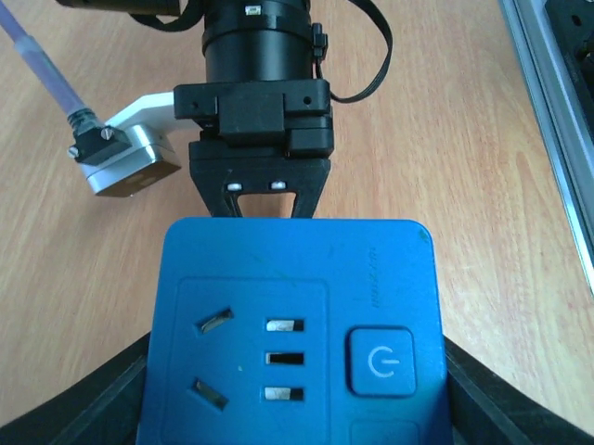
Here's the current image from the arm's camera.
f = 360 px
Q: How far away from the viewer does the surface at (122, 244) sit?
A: That's 26 centimetres.
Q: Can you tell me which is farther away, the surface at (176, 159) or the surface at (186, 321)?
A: The surface at (176, 159) is further away.
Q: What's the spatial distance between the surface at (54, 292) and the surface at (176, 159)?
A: 13 centimetres or so.
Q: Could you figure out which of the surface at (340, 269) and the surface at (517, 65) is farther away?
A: The surface at (517, 65) is farther.
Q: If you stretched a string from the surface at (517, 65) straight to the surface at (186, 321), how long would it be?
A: Somewhere around 37 centimetres.
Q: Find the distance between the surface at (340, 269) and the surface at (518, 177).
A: About 25 centimetres apart.
